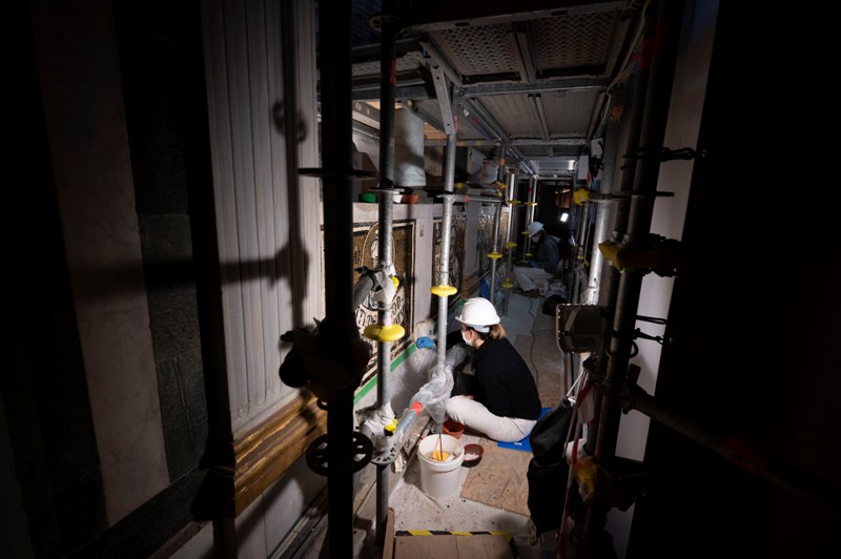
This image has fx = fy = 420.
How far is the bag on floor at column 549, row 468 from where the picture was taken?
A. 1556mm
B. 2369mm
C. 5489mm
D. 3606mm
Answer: A. 1556mm
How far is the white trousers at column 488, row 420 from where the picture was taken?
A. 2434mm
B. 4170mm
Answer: A. 2434mm
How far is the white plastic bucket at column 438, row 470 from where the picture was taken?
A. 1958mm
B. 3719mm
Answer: A. 1958mm
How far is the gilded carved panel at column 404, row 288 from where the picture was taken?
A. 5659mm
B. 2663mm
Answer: B. 2663mm
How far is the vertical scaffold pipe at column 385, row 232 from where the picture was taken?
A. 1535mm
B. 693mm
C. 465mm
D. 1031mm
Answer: A. 1535mm
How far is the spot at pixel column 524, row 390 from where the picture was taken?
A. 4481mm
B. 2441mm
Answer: B. 2441mm
